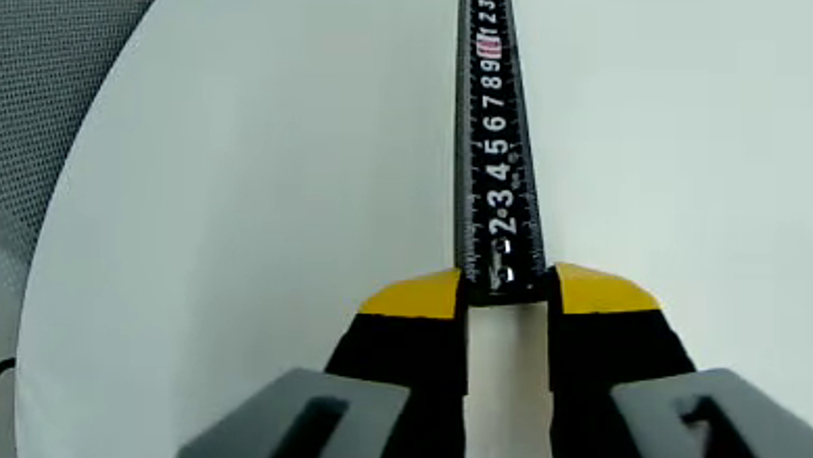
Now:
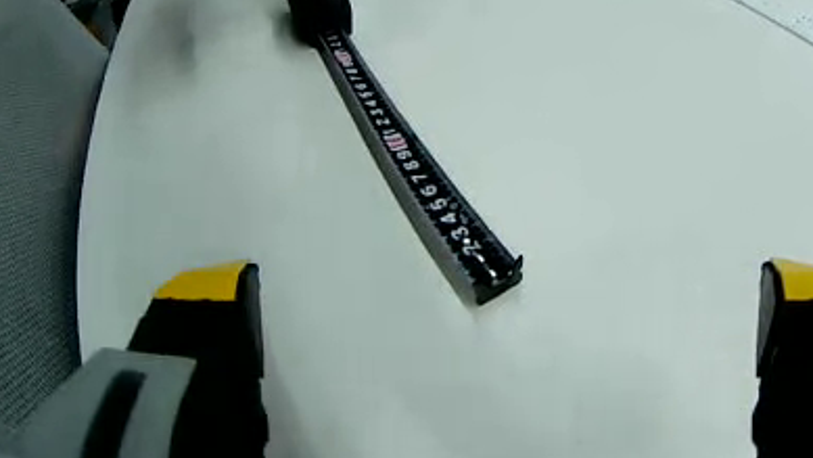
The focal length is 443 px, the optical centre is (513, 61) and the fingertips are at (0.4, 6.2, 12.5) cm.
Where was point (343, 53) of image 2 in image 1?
out of view
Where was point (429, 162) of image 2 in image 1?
[515, 87]
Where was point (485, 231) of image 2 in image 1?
[533, 210]
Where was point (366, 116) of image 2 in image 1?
[471, 5]
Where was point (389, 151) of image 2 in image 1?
[474, 55]
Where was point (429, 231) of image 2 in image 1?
[465, 175]
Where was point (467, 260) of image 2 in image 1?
[486, 239]
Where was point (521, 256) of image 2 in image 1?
[555, 267]
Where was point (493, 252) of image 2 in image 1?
[526, 246]
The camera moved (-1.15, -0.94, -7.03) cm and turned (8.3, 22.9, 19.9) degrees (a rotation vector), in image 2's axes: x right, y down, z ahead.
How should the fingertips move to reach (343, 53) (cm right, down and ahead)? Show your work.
In image 1: out of view, so can't triangulate
Depth ≈ 30.3 cm
Right of the camera ≈ -12.2 cm
Down from the camera ≈ -0.6 cm
From the fingertips = (right, down, depth) − fingertips = (-12.2, -0.6, 30.3) − (0.4, 6.2, 12.5) = (-12.6, -6.8, 17.8) cm
Between the fingers? no
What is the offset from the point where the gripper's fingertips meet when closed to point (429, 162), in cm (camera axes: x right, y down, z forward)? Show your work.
In image 1: (515, 87)
Lens distortion: small
With the camera's turn undone = (515, 87) rotated by (-8.3, -22.9, -19.9) degrees = (352, 187)
Disparity in x = 352 − 429 = -77 px
Pixels from centre = 352 − 513 = -161 px
Depth = (focal length × move right − pixels from centre × move ahead) / disparity = (443 × (-1.15) − (-161) × (-7.03)) / (-77) = (-509.45 − 1131.83) / (-77) = -1641.28 / (-77) = 21.3 cm
Right of the camera ≈ -4.2 cm
Down from the camera ≈ 5.0 cm
From the fingertips = (right, down, depth) − fingertips = (-4.2, 5.0, 21.3) − (0.4, 6.2, 12.5) = (-4.6, -1.2, 8.8) cm
Between the fingers? no
